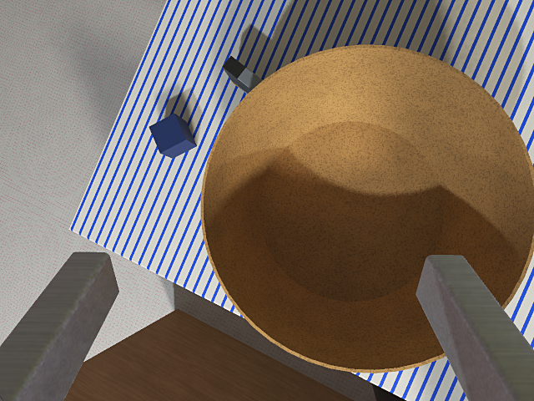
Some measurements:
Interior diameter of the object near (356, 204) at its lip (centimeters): 23.9 centimetres
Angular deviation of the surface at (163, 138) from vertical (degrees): 90°
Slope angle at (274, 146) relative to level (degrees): 70°
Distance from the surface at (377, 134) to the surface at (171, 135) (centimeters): 22.4 centimetres
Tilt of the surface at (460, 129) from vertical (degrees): 10°
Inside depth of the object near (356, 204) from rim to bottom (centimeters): 11.9 centimetres
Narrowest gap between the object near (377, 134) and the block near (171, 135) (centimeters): 7.7 centimetres
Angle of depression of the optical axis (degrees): 80°
